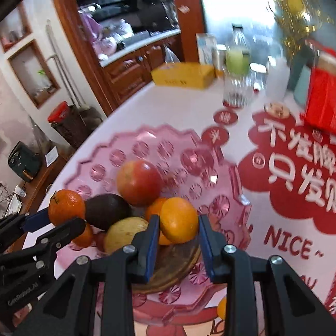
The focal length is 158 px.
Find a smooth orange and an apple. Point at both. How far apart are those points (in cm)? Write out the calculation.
Smooth orange: pixel (179, 219), depth ≈ 10.7 cm
Apple: pixel (139, 182), depth ≈ 20.2 cm
Difference in the image plane ≈ 5.7 cm
Depth difference = 20.2 − 10.7 = 9.5 cm
Straight-line distance = √(difference in the image plane² + depth difference²) = √(5.7² + 9.5²) = 11.1 cm
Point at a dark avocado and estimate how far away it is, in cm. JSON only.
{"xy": [107, 211], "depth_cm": 19.5}
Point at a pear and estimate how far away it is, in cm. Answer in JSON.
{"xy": [124, 232], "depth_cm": 16.3}
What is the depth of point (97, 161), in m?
0.246
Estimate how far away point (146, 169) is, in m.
0.210
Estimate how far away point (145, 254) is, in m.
0.076
